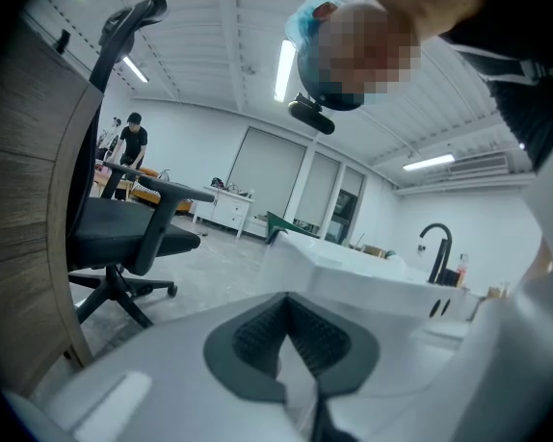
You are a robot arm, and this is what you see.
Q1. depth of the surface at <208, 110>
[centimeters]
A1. 283.4cm

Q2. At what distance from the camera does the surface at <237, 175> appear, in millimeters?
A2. 3136mm

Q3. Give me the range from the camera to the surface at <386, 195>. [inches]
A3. 137.2in

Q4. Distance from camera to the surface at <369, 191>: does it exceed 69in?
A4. yes

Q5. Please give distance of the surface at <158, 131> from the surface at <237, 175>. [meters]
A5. 2.431m

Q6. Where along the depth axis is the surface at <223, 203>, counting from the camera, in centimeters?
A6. 254.3cm

